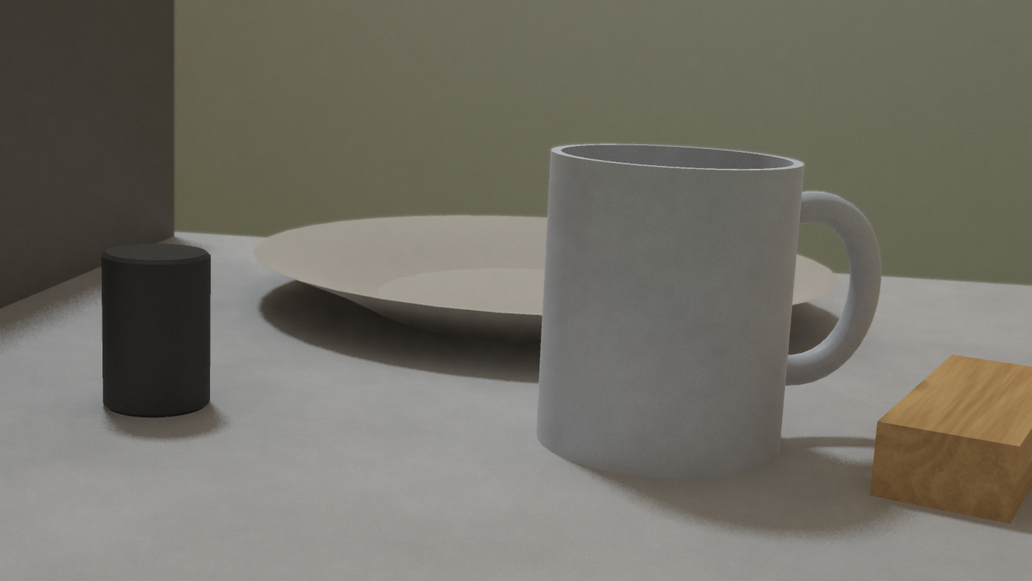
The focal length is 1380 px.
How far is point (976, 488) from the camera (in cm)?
37.5
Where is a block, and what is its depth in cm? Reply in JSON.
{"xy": [960, 441], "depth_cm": 37.6}
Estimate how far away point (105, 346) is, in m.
0.43
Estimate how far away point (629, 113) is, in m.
3.16
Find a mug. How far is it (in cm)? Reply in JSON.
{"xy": [682, 306], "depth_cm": 38.7}
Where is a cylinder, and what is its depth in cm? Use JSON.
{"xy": [155, 329], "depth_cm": 42.5}
